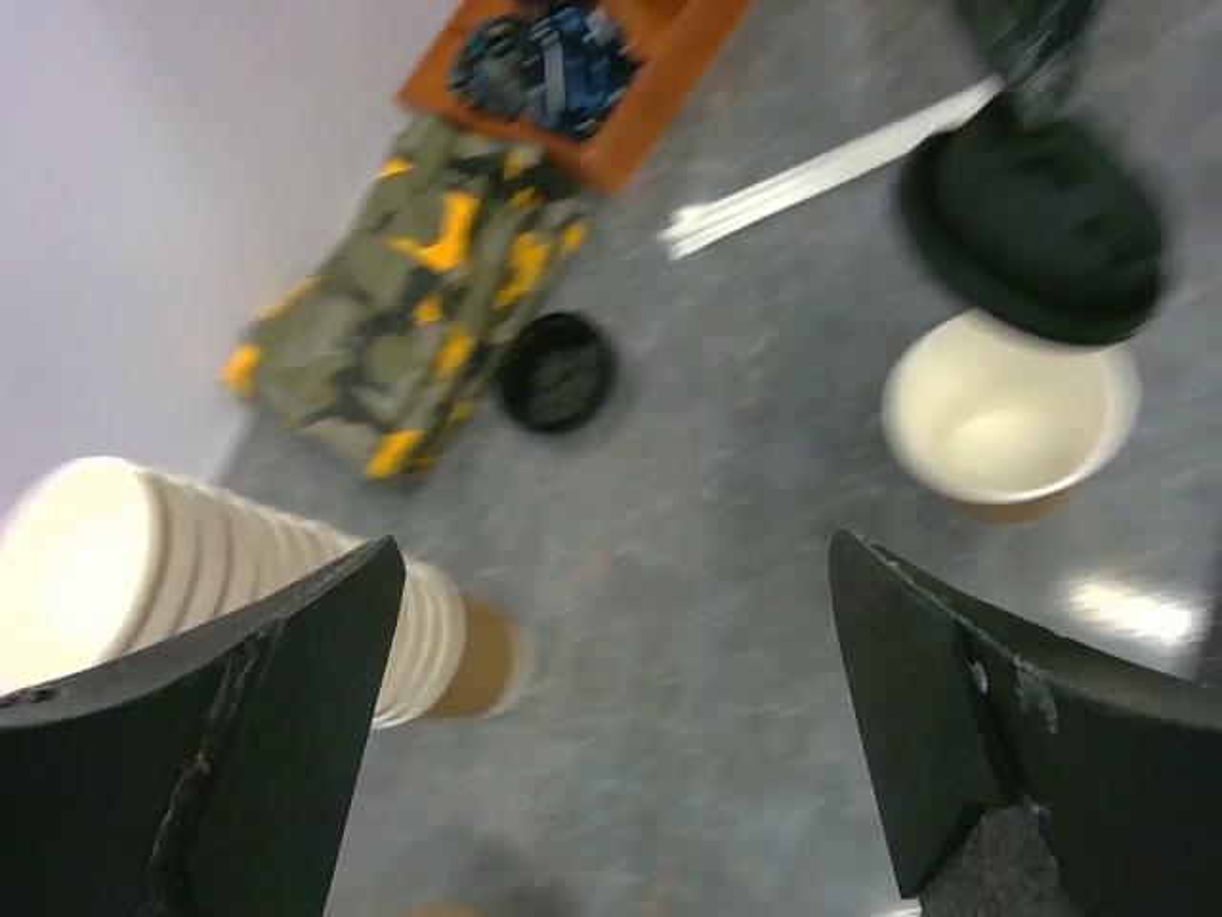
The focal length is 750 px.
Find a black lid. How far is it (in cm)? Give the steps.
Pixel: (1028, 220)
Endpoints: (944, 133), (1138, 328)
Span in the image = √((1138 - 944)² + (328 - 133)²) = 275 px
Actual span ≈ 8.5 cm
Distance = focal length · actual span / span in the image = 750 · 8.5 / 275 = 23.2 cm
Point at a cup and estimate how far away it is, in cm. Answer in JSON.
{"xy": [1003, 419], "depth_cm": 33.6}
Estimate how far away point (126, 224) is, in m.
0.583
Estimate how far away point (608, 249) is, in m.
0.565
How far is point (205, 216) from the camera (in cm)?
62.8
